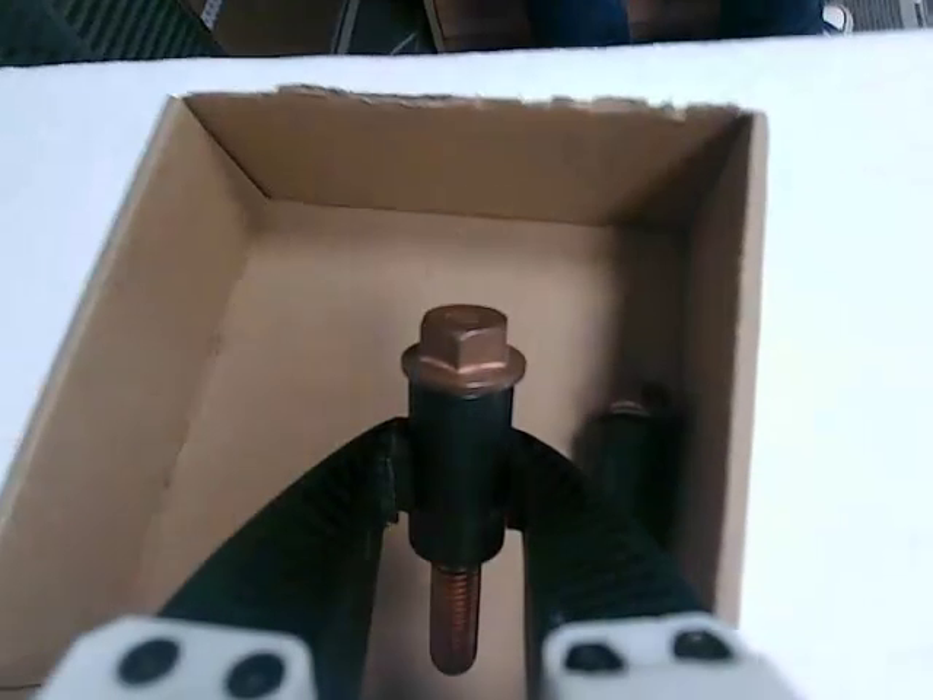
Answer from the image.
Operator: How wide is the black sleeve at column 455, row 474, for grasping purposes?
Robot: I'd put it at 1.9 cm.
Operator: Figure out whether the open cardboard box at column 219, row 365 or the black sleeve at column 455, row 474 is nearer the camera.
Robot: The black sleeve, it seems.
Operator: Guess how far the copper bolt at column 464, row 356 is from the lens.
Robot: Roughly 11.4 cm.
